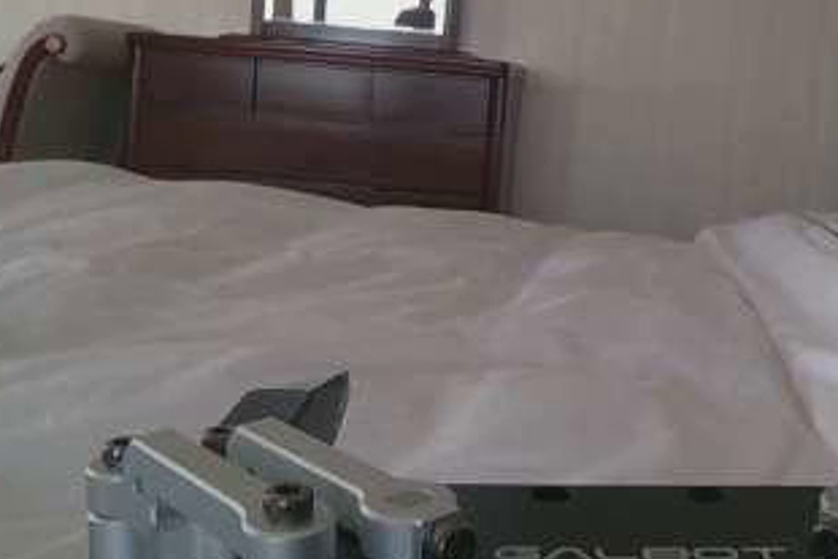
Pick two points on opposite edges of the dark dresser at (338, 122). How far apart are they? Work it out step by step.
True size ≈ 114.6 cm
Edges: (131, 108), (511, 134)
Size in pixels = sqrt((511 - 131)^2 + (134 - 108)^2) = 381 px
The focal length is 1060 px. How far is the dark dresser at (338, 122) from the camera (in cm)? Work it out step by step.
Depth = focal length * true size / size in pixels = 1060 * 114.6 / 381 = 318.8 cm
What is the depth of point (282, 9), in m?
3.56
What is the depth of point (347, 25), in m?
3.56
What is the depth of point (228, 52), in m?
3.14
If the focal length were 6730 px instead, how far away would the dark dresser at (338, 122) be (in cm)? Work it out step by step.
Depth = focal length * true size / size in pixels = 6730 * 114.6 / 381 = 2024.3 cm
